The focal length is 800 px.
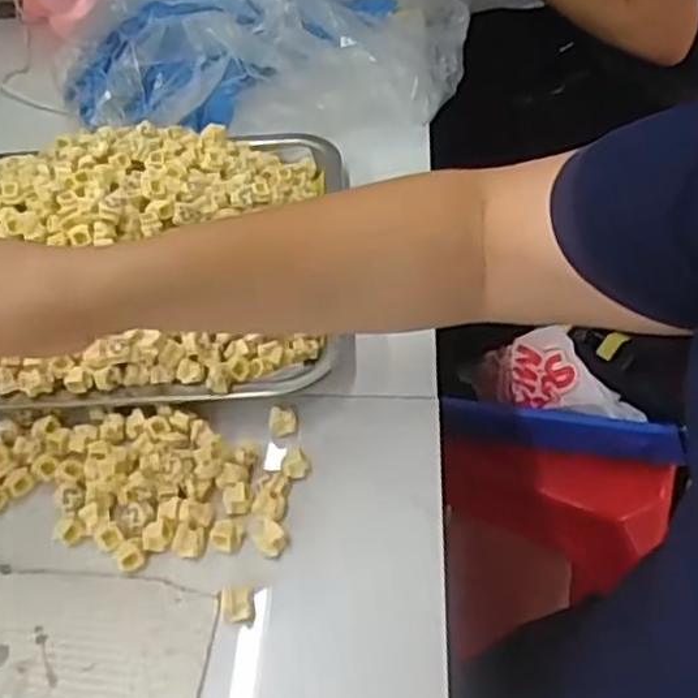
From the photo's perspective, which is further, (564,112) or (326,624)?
(564,112)

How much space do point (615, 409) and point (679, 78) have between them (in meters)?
0.44

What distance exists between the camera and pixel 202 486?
432 millimetres

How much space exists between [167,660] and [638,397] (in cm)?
51.8

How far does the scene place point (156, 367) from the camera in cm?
46.3

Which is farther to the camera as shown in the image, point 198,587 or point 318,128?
point 318,128

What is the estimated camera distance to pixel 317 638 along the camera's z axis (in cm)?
38.9

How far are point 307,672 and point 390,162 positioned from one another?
401mm

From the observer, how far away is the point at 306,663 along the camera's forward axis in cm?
38.1

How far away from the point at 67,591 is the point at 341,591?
0.439 ft

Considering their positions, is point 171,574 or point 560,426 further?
point 560,426

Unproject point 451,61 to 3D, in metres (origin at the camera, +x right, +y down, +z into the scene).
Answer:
(0.092, -0.259, 0.686)

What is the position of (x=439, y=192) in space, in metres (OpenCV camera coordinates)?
(0.045, -0.079, 0.388)

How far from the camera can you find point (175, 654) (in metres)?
0.39

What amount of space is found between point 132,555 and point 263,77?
0.39 metres

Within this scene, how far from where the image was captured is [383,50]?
0.65 m

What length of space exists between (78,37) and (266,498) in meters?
0.50

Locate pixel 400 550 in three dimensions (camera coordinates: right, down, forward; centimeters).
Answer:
(2.5, 9.6, 42.1)

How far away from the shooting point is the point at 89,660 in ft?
1.27

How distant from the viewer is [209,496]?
1.418 feet

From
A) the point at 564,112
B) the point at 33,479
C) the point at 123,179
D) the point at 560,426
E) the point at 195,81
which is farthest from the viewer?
the point at 564,112

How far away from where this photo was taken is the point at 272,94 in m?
0.65

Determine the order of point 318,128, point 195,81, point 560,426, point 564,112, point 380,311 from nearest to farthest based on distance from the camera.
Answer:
1. point 380,311
2. point 195,81
3. point 318,128
4. point 560,426
5. point 564,112
